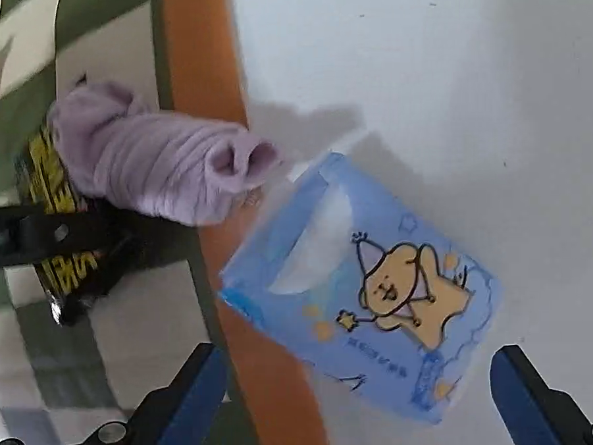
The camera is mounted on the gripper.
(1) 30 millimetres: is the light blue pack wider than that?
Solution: Yes.
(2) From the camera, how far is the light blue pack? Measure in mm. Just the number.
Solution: 160
